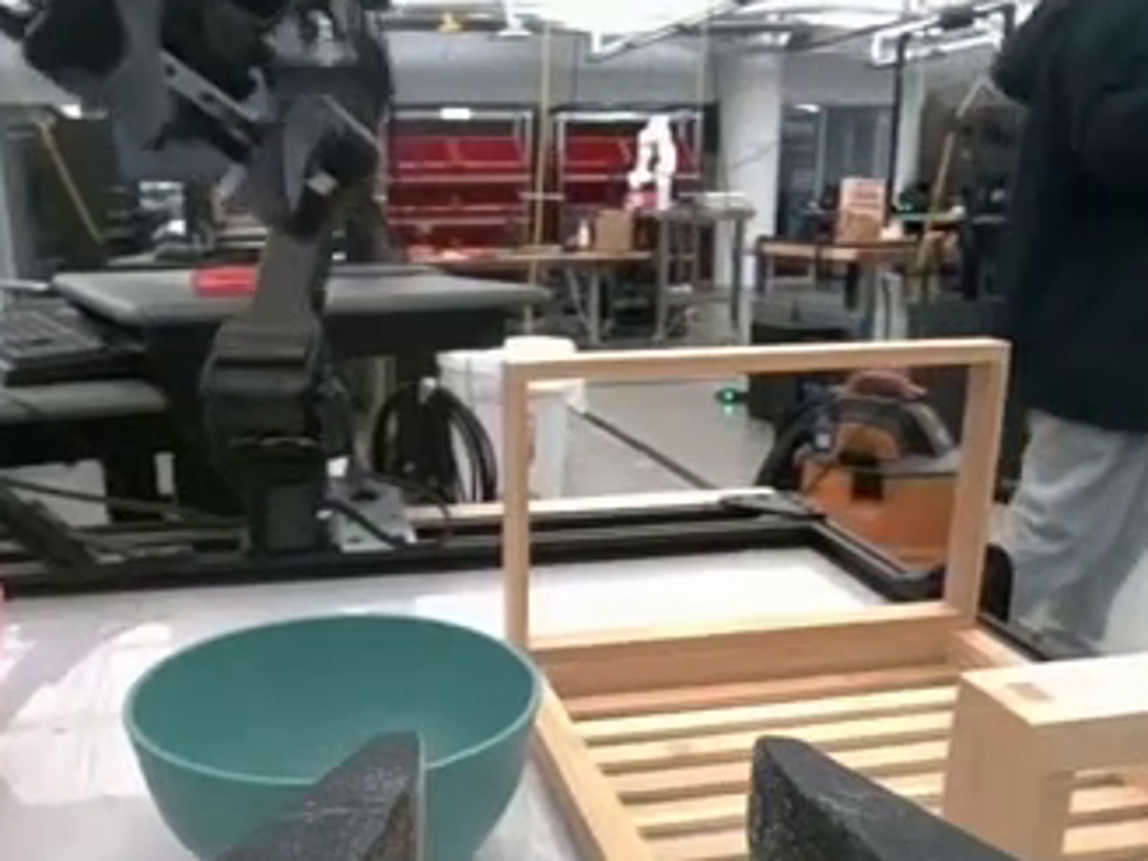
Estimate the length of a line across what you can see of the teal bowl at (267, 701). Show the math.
True size ≈ 14.4 cm
Edges: (127, 712), (522, 768)
Size in pixels = √((522 - 127)² + (768 - 712)²) = 399 px
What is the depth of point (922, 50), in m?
4.54
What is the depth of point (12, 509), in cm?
71.9
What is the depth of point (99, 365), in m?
1.15
